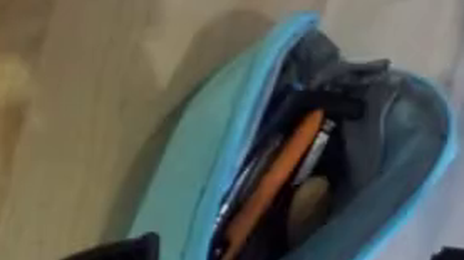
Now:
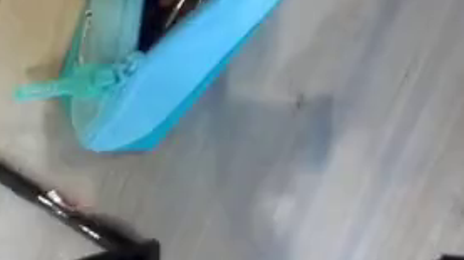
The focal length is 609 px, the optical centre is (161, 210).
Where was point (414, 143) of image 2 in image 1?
out of view
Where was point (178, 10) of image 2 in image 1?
out of view
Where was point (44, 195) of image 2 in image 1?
out of view
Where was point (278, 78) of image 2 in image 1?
out of view
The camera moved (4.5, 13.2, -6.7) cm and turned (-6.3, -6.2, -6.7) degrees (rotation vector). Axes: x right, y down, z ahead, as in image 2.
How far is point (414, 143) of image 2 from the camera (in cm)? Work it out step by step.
Same point in image 1: out of view, so can't triangulate
Depth by eye: about 43.5 cm
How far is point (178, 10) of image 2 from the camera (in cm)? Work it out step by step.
Same point in image 1: out of view, so can't triangulate
Depth by eye: about 36.5 cm
